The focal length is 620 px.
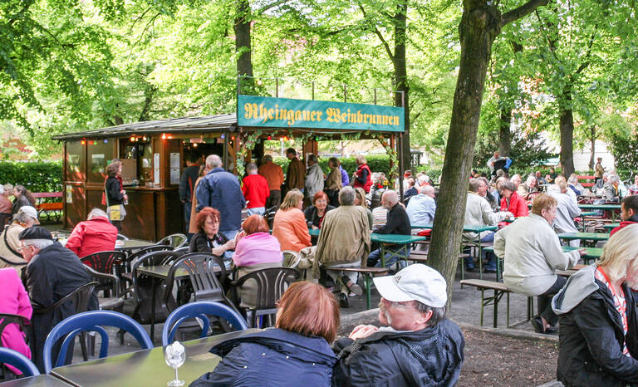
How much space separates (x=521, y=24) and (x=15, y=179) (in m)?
17.3

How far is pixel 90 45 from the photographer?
14.8 metres

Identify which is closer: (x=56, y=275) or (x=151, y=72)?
(x=56, y=275)

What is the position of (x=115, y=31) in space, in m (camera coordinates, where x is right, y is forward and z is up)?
(-7.85, 23.91, 6.25)

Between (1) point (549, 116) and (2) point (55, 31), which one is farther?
(1) point (549, 116)

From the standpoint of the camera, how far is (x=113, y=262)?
712 cm

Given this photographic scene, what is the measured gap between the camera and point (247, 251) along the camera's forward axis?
6484mm

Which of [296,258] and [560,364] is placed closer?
[560,364]

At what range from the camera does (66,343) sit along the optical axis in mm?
3773

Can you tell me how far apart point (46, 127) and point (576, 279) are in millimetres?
25709

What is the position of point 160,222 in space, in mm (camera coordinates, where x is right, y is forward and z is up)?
(-3596, 14117, -651)

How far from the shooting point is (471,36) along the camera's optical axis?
592 centimetres

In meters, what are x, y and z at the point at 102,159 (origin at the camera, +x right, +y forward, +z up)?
(-5.65, 16.22, 0.90)

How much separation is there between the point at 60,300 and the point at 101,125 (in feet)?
71.2

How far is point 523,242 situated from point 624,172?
27.4 metres

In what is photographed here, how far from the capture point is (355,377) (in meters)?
2.70

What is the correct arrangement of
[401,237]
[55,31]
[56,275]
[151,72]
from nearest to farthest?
1. [56,275]
2. [401,237]
3. [55,31]
4. [151,72]

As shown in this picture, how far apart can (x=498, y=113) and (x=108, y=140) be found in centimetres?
1280

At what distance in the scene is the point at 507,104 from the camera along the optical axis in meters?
10.1

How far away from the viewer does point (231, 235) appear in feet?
32.3

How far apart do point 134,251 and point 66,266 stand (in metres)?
4.02

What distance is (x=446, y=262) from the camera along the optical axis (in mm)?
6016

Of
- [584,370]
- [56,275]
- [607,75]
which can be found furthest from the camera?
[607,75]
